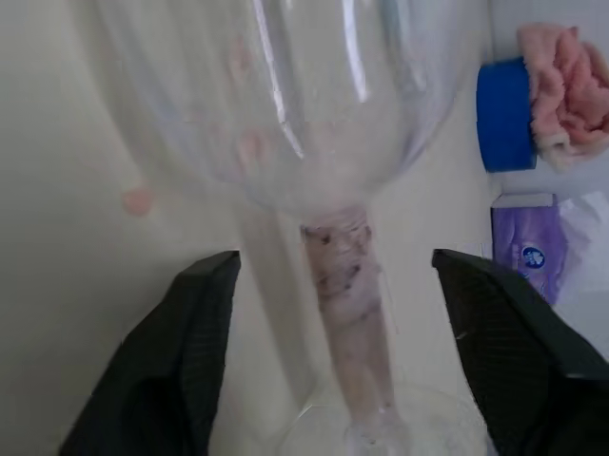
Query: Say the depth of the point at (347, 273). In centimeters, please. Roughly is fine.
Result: About 11 centimeters.
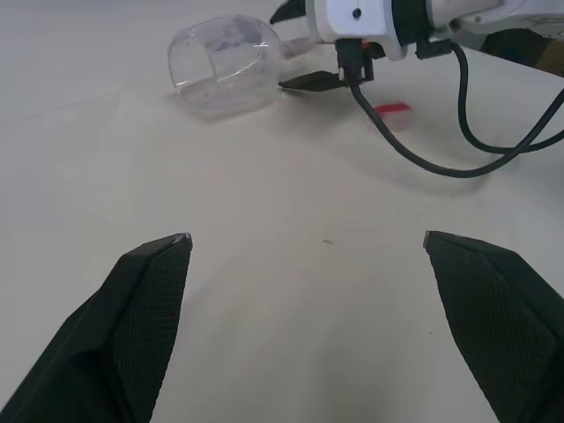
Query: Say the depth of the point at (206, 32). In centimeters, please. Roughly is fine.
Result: About 28 centimeters.
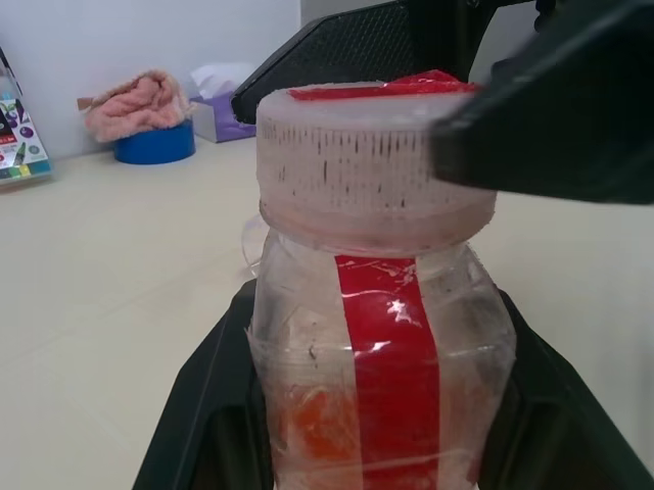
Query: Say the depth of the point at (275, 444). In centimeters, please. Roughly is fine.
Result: About 6 centimeters.
